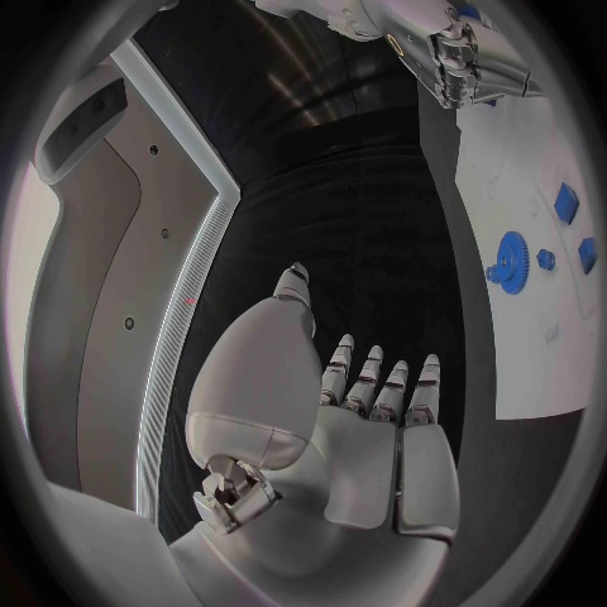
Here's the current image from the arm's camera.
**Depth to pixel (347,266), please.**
Pixel (347,266) sits about 29.1 in away.

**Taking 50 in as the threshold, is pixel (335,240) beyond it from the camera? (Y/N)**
N

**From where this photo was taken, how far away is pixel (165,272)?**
Looks like 43.7 in.

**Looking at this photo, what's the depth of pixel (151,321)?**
Close to 41.3 in.

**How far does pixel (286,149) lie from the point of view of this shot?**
Somewhere near 44.6 in.

